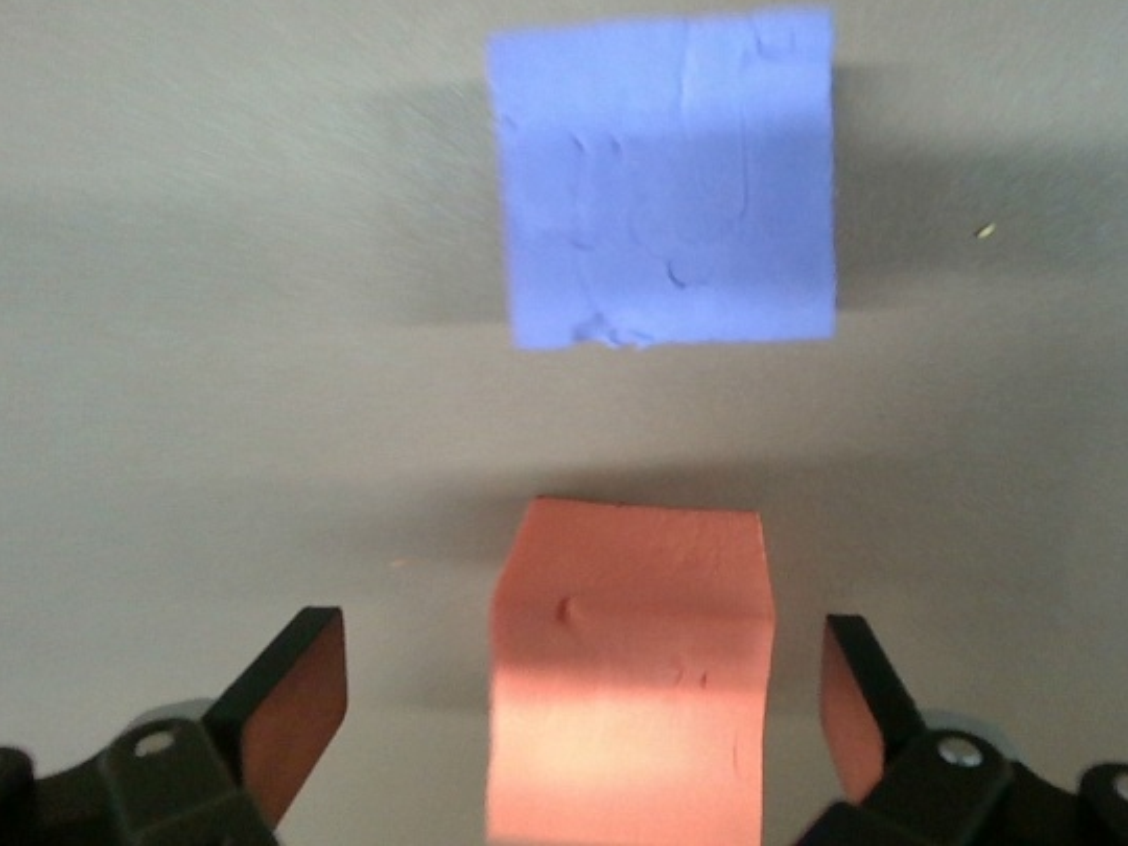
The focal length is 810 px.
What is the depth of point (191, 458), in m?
0.23
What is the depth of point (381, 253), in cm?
21.3
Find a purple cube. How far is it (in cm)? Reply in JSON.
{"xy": [669, 180], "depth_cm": 14.9}
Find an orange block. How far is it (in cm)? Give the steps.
Location: (629, 682)
Edges: (492, 671), (770, 678)
Size in the image = √((770 - 492)² + (678 - 671)²) = 278 px
True size ≈ 5.9 cm
Depth = focal length · true size / size in the image = 810 · 5.9 / 278 = 17.2 cm
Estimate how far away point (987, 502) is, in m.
0.22
